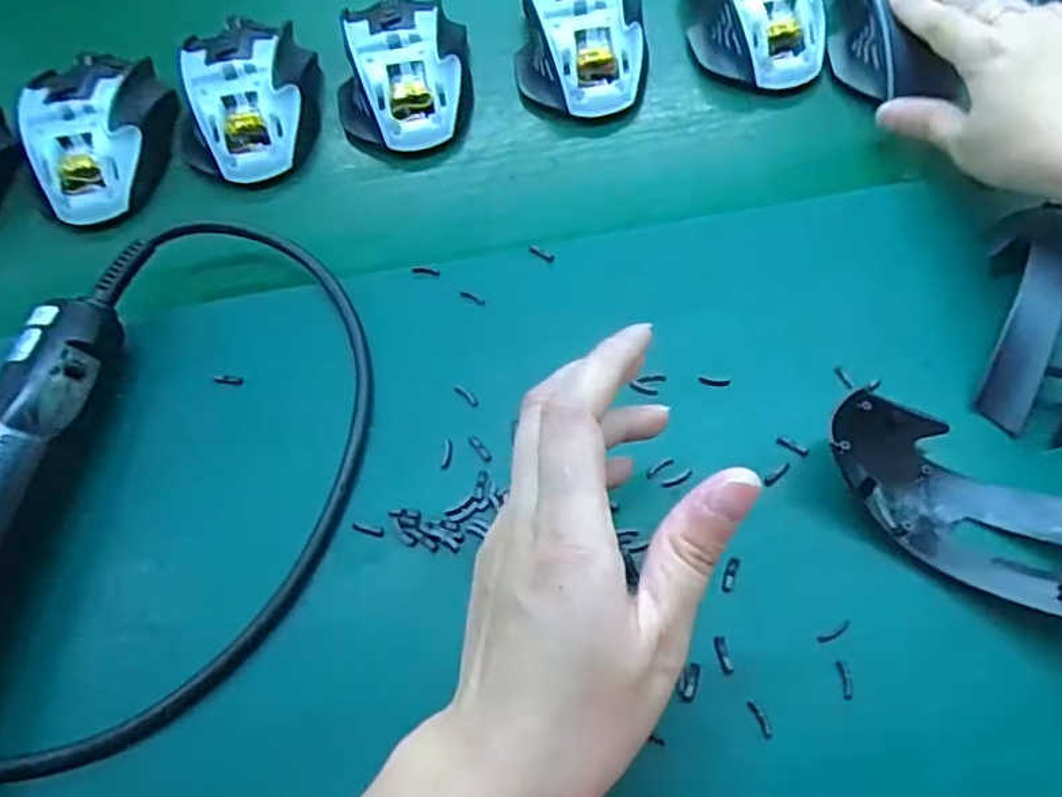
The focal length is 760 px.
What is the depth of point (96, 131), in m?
0.403
